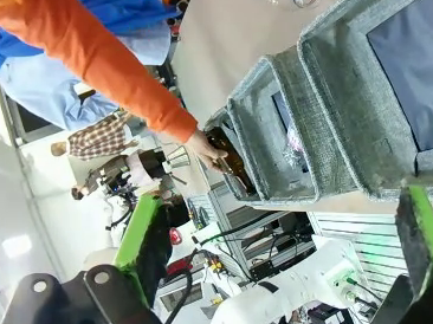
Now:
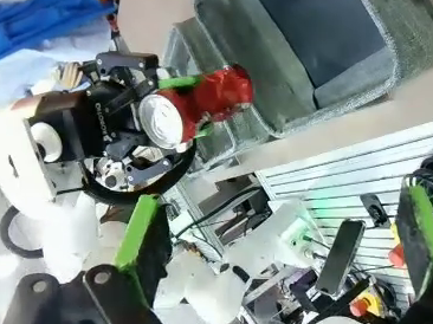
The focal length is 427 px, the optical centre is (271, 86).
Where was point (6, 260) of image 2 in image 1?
[20, 241]
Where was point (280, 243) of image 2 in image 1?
[322, 281]
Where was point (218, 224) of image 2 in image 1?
[245, 238]
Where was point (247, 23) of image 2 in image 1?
[352, 68]
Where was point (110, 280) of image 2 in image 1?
on the gripper
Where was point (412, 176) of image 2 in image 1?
out of view
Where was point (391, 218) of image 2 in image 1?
out of view
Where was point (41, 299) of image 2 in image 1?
on the gripper
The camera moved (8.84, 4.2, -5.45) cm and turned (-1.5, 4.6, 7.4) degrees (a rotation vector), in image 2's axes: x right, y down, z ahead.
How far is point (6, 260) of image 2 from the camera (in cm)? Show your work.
Match in image 1: (20, 241)
Lens distortion: too large to triangulate
Depth by eye ~ 354.7 cm
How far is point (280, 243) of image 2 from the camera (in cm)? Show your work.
Match in image 1: (322, 281)
Lens distortion: too large to triangulate
Depth by eye ~ 109.3 cm
